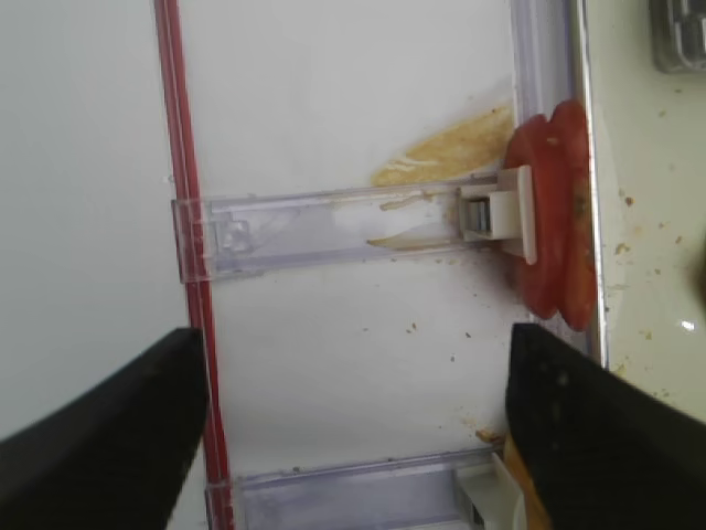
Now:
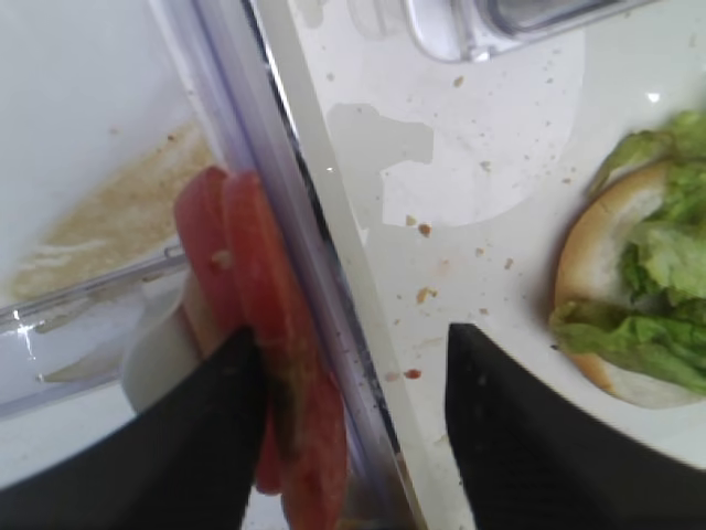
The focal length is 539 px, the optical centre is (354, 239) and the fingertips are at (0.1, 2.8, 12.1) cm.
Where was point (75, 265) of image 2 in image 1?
[415, 173]
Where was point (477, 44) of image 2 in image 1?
out of view
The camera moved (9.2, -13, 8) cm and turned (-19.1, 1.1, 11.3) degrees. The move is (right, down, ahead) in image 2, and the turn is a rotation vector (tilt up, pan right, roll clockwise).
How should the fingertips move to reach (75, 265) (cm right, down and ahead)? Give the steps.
Match in image 1: (415, 173)
Lens distortion: small
Corrected for the turn = (415, 173) rotated by (19.1, -1.1, -11.3) degrees = (376, -35)
Disparity in x = 376 - 75 = 301 px
Pixels from centre = 376 - 354 = 22 px
Depth = (focal length × move right - pixels from centre × move ahead) / disparity = (539 × 9.2 - 22 × 8) / 301 = (4958.8 - 176) / 301 = 4782.8 / 301 = 15.9 cm
Right of the camera = (x - centre x) × depth / focal length = (75 - 354) × 15.9 / 539 = -8.2 cm
Down from the camera = (y - centre y) × depth / focal length = (265 - 239) × 15.9 / 539 = 0.8 cm
Offset = (right, down, depth) - fingertips = (-8.2, 0.8, 15.9) - (0.1, 2.8, 12.1) = (-8.3, -2.0, 3.8) cm
If I closed now, would that point be between the fingertips? no
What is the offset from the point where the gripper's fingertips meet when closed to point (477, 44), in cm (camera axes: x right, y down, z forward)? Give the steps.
Match in image 1: out of view, so can't triangulate
Estimated depth ≈ 10.5 cm
Right of the camera = (x - centre x) × depth / focal length = (477 - 354) × 10.5 / 539 = 2.4 cm
Down from the camera = (y - centre y) × depth / focal length = (44 - 239) × 10.5 / 539 = -3.8 cm
Offset = (right, down, depth) - fingertips = (2.4, -3.8, 10.5) - (0.1, 2.8, 12.1) = (2.3, -6.6, -1.6) cm
If I closed now, would that point be between the fingertips? no
